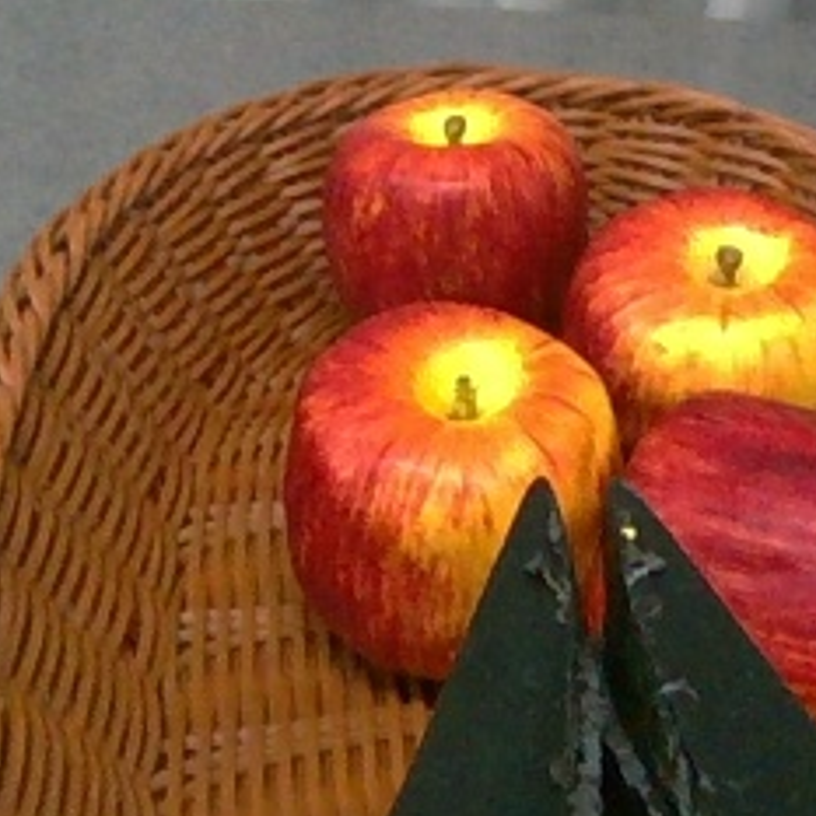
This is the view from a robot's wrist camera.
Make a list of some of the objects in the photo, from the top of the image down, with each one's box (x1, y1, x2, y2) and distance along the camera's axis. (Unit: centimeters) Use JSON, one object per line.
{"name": "red apple", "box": [322, 91, 588, 329], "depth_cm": 33.6}
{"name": "red apple", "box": [284, 301, 616, 679], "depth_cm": 26.0}

